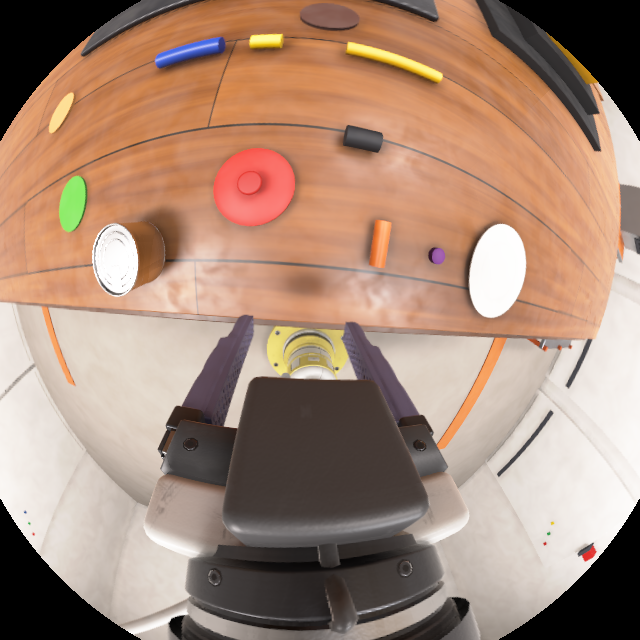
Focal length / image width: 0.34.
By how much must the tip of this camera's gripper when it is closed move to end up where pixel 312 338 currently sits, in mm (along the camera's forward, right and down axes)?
(827, -18, 77)

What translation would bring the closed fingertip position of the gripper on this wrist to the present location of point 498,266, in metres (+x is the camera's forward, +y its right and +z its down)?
(0.050, 0.251, -0.077)

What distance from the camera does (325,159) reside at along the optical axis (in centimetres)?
16.7

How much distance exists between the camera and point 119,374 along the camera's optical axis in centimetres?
110.3

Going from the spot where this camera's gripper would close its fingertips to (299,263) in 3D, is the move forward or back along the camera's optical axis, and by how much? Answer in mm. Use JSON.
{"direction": "forward", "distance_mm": 37}

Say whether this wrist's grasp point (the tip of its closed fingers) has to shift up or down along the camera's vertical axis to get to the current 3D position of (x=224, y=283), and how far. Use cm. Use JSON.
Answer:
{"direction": "up", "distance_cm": 4.3}

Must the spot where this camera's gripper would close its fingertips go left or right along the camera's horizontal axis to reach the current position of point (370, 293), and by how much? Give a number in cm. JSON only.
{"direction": "right", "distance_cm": 6.8}

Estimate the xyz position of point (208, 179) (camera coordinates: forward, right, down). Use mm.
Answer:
(161, -106, -133)

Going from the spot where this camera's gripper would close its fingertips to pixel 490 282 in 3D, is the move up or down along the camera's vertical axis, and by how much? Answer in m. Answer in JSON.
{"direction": "up", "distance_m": 0.056}

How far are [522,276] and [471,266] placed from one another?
0.398 ft

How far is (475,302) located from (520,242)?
0.399 ft

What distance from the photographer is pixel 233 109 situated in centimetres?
13.3

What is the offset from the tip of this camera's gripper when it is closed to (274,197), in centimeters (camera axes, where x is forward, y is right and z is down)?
(0.2, -2.4, -11.3)

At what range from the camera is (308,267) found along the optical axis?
20.7 cm

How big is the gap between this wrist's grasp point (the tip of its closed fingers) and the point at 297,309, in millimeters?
58

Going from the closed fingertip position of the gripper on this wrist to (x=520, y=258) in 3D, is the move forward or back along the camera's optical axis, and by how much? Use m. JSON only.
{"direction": "forward", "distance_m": 0.045}

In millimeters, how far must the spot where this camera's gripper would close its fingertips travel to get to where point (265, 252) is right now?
84

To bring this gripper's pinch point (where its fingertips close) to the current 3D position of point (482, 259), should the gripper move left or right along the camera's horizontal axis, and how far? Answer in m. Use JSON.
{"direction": "right", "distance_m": 0.212}

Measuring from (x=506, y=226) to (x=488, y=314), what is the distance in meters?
0.123

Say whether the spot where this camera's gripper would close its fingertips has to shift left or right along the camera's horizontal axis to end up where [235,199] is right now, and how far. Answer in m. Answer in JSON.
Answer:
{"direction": "left", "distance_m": 0.059}
